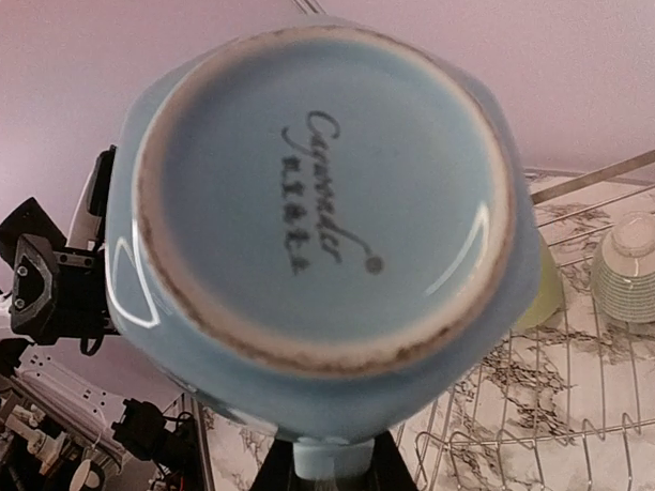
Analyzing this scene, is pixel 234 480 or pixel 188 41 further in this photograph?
pixel 188 41

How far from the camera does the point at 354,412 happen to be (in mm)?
51

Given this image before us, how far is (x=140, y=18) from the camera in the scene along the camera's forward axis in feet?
1.833

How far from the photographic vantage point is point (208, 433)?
22.67 inches

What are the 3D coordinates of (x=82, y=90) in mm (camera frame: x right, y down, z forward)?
(-462, -295, 550)

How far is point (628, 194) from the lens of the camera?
1.178 feet

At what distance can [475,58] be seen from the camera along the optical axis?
477 millimetres

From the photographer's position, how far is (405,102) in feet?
0.194

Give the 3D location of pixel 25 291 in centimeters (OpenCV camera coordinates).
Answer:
(-19.8, 3.0, 18.4)

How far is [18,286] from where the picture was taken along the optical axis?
18.5 cm

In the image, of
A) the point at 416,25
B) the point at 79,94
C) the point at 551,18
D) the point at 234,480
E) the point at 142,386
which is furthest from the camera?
the point at 142,386

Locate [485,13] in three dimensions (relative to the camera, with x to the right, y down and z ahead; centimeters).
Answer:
(21.2, -30.9, 39.4)

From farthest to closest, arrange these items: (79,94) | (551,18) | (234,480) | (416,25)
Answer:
1. (79,94)
2. (416,25)
3. (234,480)
4. (551,18)

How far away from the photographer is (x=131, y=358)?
701 mm

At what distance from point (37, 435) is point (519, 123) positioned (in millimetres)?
1691

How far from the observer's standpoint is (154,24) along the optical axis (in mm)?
573

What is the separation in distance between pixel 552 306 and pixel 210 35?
0.719m

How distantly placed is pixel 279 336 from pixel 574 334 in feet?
1.207

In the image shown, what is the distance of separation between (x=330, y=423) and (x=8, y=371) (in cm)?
63.7

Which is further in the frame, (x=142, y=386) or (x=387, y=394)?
(x=142, y=386)

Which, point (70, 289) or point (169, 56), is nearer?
point (70, 289)

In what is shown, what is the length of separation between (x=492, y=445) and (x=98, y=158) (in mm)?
408
